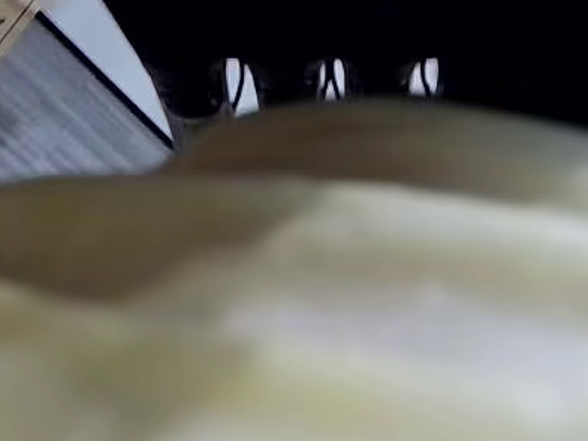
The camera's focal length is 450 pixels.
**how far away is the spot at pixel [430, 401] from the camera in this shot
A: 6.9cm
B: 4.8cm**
B

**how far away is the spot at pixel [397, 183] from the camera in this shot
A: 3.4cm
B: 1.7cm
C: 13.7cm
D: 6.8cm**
D

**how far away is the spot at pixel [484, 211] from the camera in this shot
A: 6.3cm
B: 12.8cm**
A

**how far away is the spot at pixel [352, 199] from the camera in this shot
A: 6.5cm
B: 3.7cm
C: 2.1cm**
A

